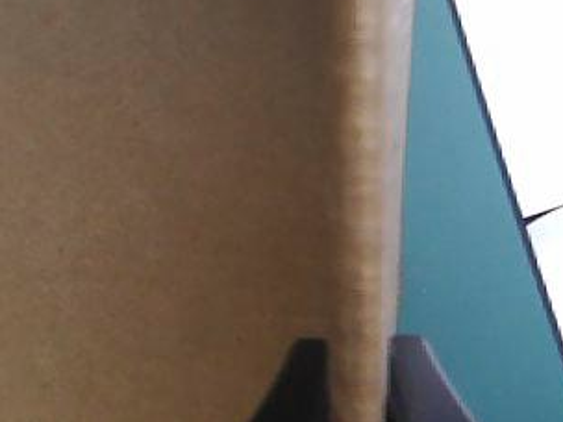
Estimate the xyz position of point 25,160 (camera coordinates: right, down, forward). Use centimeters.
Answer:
(-4.9, -1.0, 18.0)

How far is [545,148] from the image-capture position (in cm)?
46.4

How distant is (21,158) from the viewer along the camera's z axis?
180mm

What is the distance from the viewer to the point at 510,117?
1.526 feet

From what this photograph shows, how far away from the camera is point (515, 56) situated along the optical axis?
1.525ft

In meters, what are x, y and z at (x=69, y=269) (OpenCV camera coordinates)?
(-0.041, 0.011, 0.184)

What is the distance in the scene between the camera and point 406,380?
0.344 feet

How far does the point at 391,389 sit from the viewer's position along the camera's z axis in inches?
4.04

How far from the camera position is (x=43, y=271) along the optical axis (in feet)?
0.607

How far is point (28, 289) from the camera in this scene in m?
0.187

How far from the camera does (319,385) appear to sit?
0.342 feet
